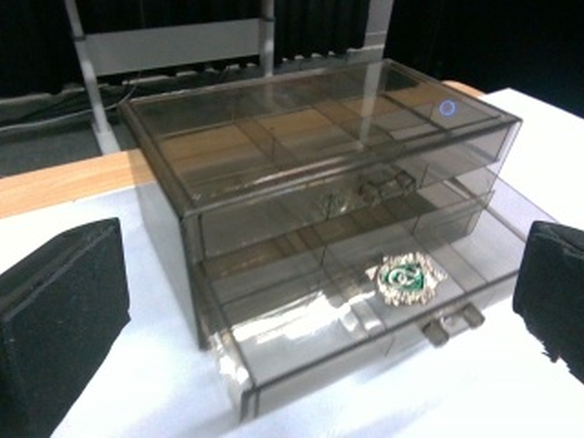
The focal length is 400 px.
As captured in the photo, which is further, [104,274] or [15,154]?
[15,154]

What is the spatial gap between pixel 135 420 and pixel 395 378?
0.474 feet

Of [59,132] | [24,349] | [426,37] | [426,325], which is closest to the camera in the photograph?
[24,349]

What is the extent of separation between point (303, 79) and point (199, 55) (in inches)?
59.23

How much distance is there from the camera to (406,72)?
330 millimetres

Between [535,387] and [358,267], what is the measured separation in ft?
0.403

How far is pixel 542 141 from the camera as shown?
1.552ft

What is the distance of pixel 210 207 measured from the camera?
175 mm

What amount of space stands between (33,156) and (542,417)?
1.790 metres

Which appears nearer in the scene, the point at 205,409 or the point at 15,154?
the point at 205,409

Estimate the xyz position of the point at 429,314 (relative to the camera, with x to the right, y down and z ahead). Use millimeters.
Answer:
(68, 47, 195)

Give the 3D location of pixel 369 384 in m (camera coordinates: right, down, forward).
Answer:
(0.044, 0.095, 0.227)

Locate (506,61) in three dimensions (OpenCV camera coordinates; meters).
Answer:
(0.569, -0.419, 1.056)

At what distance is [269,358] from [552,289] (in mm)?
183

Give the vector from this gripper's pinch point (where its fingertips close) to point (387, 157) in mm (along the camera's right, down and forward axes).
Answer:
(46, -41, 109)

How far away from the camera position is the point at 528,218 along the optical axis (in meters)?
0.270

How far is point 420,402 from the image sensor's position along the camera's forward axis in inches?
8.73

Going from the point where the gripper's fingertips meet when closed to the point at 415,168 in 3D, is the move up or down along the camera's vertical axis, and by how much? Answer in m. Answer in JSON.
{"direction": "up", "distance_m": 0.036}

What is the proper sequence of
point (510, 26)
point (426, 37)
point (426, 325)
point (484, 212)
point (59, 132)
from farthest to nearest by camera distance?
1. point (59, 132)
2. point (426, 37)
3. point (510, 26)
4. point (484, 212)
5. point (426, 325)

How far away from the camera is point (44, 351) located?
62 mm

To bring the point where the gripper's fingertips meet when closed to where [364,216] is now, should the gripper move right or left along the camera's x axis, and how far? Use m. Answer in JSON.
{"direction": "right", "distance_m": 0.039}

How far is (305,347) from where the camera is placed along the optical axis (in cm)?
24.2

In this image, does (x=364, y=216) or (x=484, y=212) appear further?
(x=484, y=212)

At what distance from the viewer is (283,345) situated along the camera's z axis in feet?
0.792

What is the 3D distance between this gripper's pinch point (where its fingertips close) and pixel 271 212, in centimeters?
8.6

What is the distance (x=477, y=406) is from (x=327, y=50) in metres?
2.619

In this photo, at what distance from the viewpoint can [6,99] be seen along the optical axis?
1.847 m
